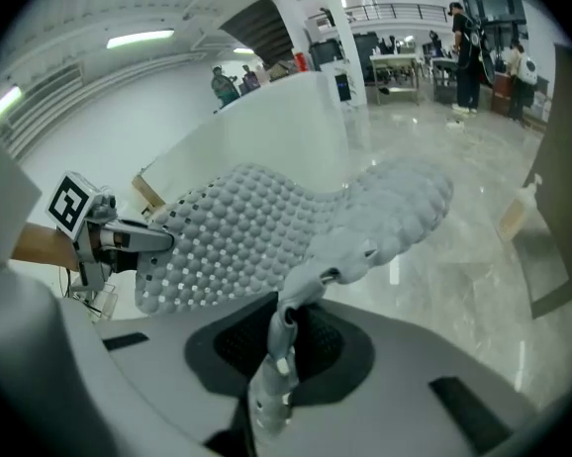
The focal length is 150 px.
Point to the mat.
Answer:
[265,223]

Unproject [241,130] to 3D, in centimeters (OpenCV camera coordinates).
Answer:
(-13.5, -29.8, 39.1)

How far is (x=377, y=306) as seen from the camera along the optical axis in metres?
0.405

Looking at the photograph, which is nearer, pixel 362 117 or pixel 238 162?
pixel 238 162

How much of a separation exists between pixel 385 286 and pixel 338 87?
8.958ft

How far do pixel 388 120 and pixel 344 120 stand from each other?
1.895ft

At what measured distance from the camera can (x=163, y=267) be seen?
0.187 m

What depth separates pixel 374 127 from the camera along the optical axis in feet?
4.018

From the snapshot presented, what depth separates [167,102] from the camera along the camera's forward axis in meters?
2.166

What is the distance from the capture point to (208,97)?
2938 mm

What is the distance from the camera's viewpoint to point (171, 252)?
19.8cm

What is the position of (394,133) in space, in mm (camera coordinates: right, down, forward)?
(1000, -868, 1035)

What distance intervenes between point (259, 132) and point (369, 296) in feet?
2.035

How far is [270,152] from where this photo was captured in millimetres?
431

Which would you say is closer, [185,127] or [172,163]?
[172,163]

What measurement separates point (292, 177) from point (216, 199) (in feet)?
0.997

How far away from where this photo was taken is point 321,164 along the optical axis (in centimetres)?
43.2

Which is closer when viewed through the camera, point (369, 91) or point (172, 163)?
point (172, 163)
